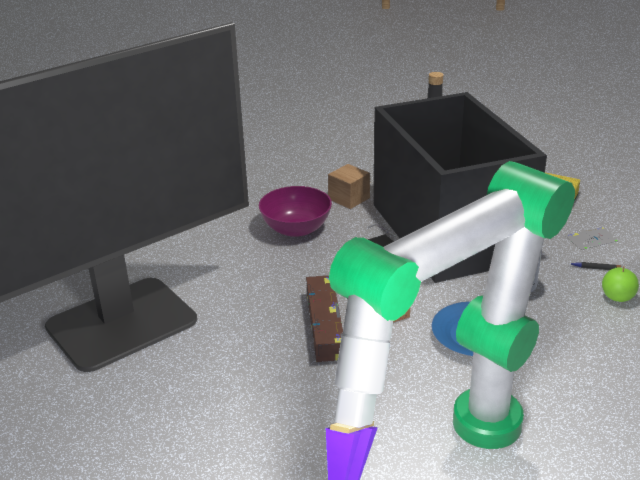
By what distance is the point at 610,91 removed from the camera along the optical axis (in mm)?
2247

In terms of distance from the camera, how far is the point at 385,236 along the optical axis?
1.601 meters

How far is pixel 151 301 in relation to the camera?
1.493 metres

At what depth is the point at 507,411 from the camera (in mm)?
1197

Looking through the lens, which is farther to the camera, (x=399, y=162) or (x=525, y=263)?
(x=399, y=162)

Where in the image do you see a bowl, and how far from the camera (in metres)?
(295, 209), 1.741 metres

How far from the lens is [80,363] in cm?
135.8

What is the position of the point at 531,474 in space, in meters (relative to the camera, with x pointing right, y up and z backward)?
(0.287, -0.318, -1.157)

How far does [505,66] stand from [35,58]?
1.384 m

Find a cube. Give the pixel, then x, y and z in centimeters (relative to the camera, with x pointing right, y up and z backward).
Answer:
(349, 186), at (6.0, 10.9, -173.5)

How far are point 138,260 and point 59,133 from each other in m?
0.434

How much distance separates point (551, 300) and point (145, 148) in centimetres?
73.5

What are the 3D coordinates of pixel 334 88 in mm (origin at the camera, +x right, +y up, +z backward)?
(39, 409, -2308)

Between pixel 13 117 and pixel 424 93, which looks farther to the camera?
pixel 424 93

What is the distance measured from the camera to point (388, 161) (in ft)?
5.391

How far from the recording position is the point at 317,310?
141.6 centimetres

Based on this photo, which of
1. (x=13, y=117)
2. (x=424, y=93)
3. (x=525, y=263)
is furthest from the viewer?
(x=424, y=93)

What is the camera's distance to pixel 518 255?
106.8 cm

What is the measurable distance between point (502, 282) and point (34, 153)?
67.9cm
